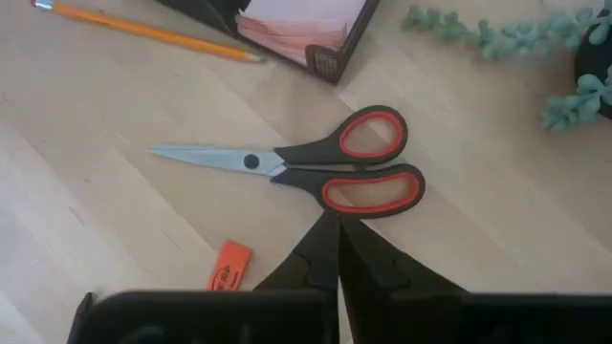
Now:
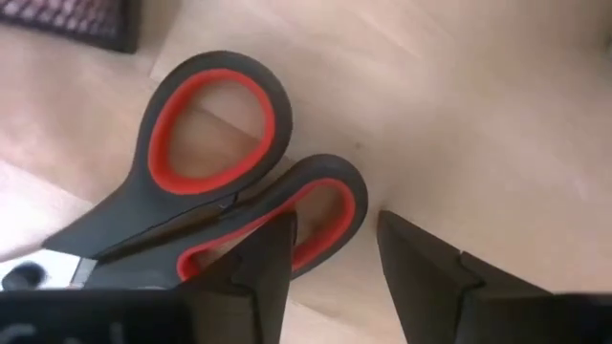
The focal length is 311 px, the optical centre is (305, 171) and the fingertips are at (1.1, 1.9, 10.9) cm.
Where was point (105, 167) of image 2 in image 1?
[302, 131]
